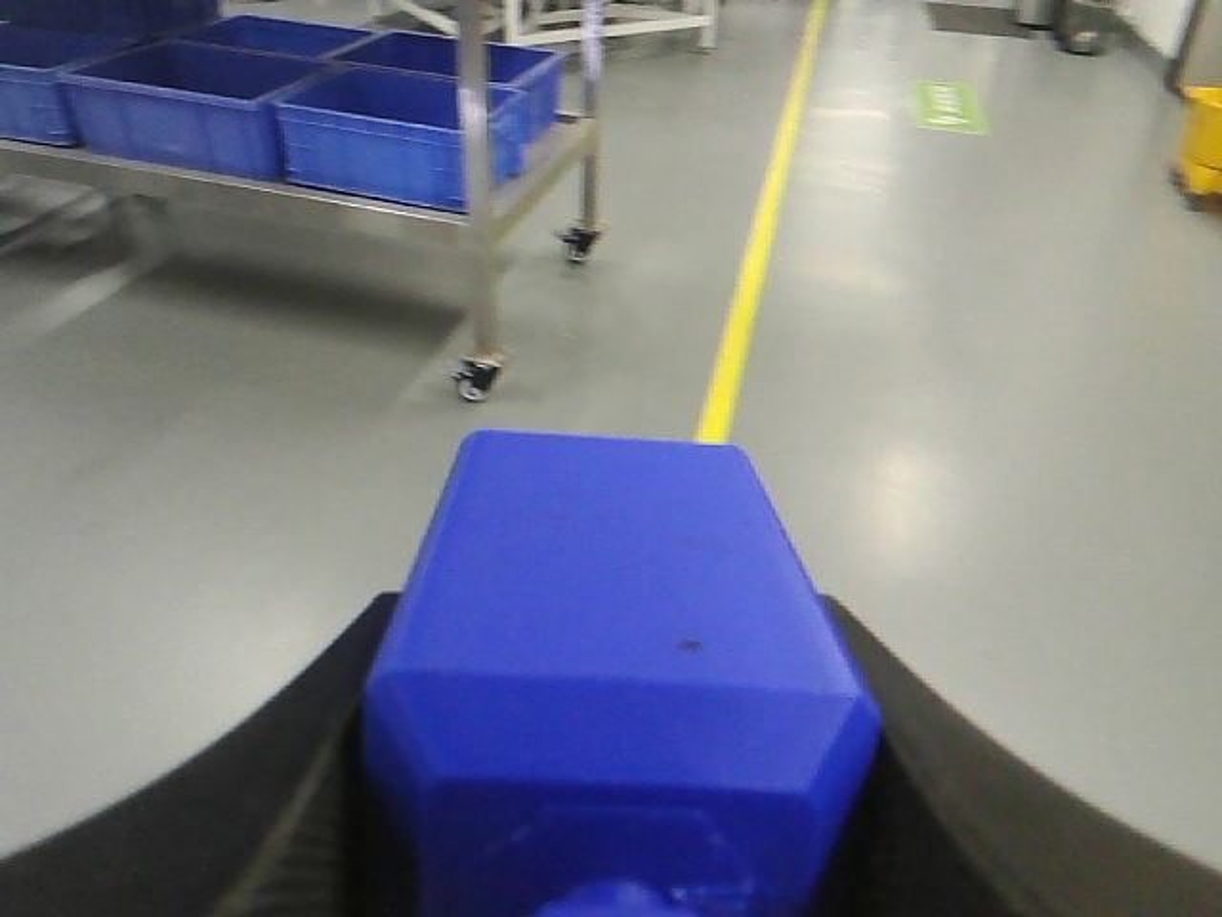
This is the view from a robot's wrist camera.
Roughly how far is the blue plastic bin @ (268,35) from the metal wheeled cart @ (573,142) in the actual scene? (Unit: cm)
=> approx. 80.1 cm
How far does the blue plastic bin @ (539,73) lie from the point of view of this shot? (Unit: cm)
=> approx. 208.9 cm
